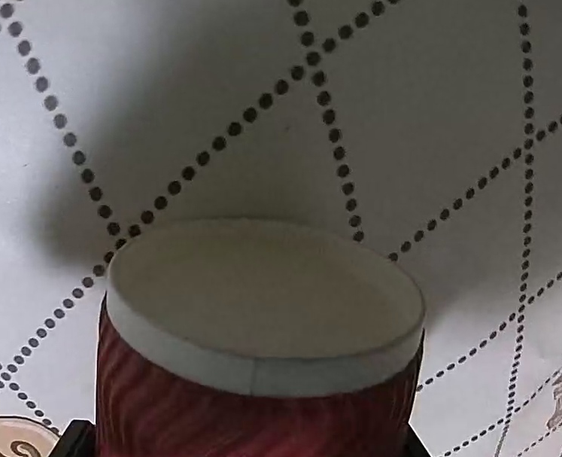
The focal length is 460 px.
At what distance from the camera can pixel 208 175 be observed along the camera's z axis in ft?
0.385

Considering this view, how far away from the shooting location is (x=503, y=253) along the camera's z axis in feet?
0.497

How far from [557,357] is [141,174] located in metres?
0.204

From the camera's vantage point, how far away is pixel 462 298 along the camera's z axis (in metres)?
0.159

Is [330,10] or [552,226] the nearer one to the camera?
[330,10]

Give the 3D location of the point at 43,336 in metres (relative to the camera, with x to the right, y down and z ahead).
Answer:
(-0.075, 0.033, 0.131)

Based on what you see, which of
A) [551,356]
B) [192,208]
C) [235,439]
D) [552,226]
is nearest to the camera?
[235,439]

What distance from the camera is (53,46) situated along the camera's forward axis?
93 millimetres

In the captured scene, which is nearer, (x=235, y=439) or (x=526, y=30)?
(x=235, y=439)

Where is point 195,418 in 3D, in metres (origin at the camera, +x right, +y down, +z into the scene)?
(-0.014, 0.031, 0.071)

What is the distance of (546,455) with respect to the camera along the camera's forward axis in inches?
9.99

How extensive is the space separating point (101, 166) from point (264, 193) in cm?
4.3

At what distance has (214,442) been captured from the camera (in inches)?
2.79

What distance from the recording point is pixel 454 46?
0.369 feet

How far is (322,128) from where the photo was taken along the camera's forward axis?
11.7cm

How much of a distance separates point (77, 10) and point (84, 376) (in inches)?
4.53

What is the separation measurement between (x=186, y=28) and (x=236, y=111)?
24 mm

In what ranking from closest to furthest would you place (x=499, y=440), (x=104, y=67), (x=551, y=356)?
(x=104, y=67), (x=551, y=356), (x=499, y=440)

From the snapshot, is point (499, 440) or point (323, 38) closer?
point (323, 38)

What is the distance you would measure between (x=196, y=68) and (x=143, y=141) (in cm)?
2.2

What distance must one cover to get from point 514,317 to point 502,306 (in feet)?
0.038

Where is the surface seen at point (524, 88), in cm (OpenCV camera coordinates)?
(7.3, -4.4, 12.2)

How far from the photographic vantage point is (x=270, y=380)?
70 mm
